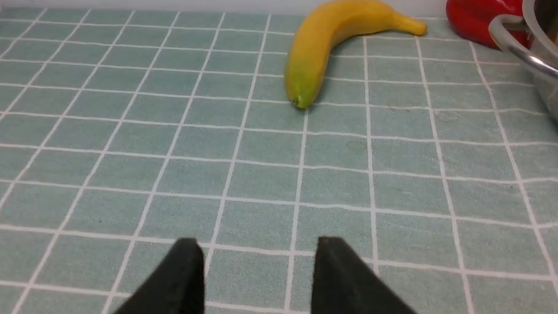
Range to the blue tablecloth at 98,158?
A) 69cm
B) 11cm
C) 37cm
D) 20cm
C
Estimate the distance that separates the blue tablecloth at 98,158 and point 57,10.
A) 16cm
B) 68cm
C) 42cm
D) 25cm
D
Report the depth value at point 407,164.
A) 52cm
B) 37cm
B
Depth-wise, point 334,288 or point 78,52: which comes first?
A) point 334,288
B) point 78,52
A
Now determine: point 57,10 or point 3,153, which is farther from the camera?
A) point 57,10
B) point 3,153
A
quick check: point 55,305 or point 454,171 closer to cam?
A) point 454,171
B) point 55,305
B
